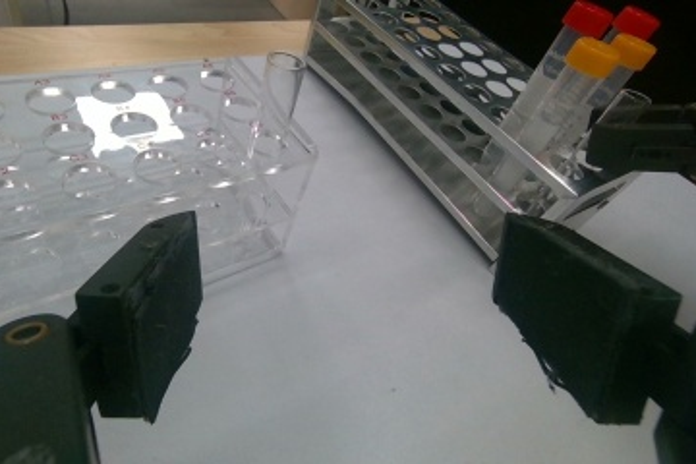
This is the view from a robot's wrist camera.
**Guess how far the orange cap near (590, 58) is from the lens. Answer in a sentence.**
The depth of the orange cap near (590, 58) is 0.195 m.

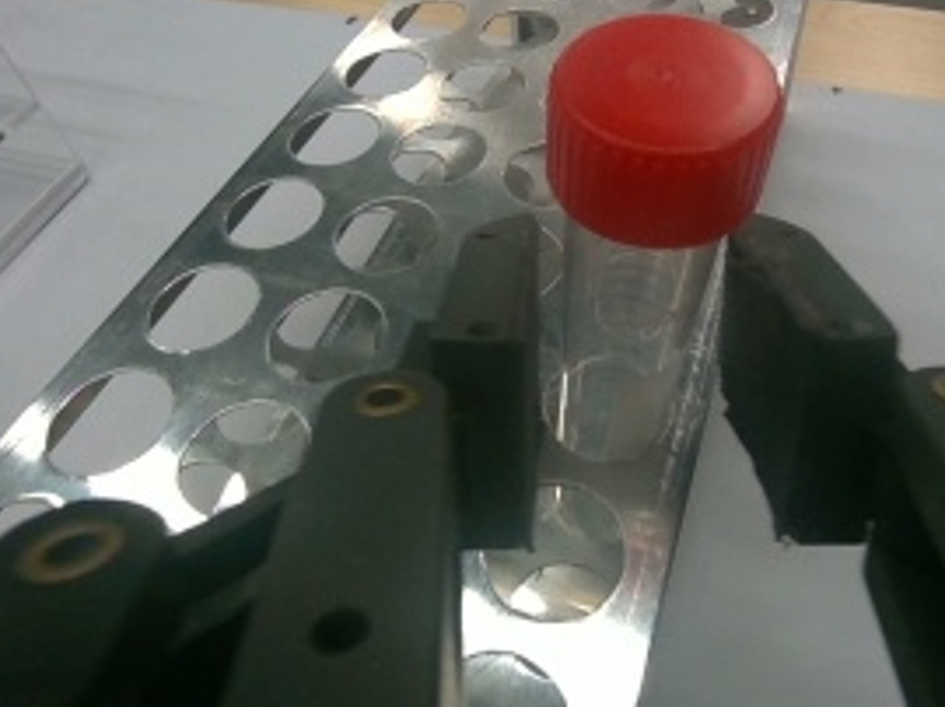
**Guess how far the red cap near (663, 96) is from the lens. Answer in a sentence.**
The depth of the red cap near (663, 96) is 0.061 m.

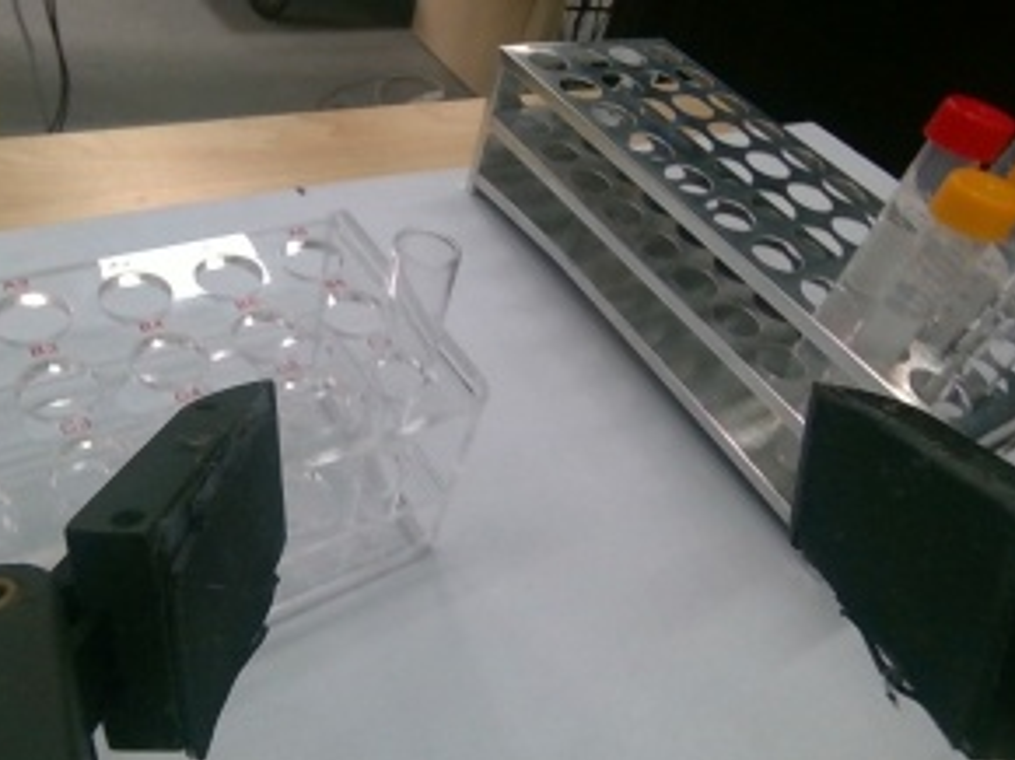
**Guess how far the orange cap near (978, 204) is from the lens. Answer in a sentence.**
The depth of the orange cap near (978, 204) is 0.198 m.

